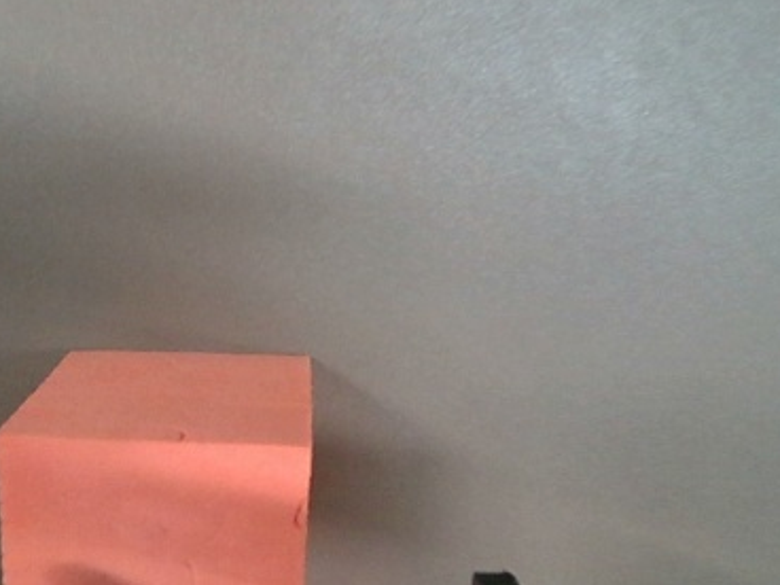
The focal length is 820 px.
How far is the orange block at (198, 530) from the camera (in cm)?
15.8
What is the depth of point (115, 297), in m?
0.209
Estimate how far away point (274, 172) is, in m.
0.202
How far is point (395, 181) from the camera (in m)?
0.202
